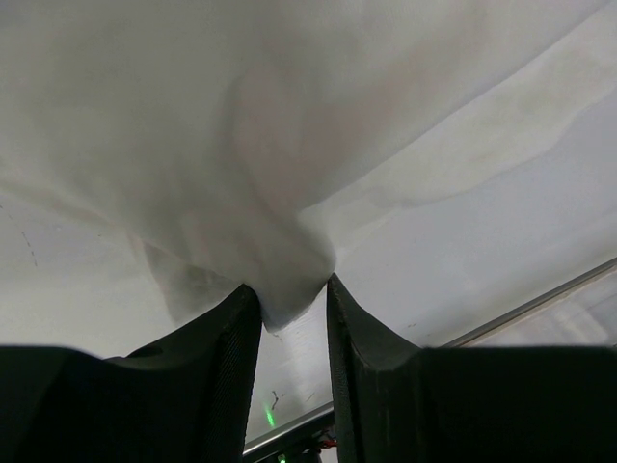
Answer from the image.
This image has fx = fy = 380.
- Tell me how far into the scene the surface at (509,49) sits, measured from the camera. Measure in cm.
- 14 cm
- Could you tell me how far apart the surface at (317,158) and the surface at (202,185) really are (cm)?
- 4 cm
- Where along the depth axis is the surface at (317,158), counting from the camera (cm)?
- 14 cm
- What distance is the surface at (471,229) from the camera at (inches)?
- 9 in
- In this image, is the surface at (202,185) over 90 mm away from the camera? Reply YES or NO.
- YES
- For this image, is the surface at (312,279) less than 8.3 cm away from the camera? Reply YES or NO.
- NO
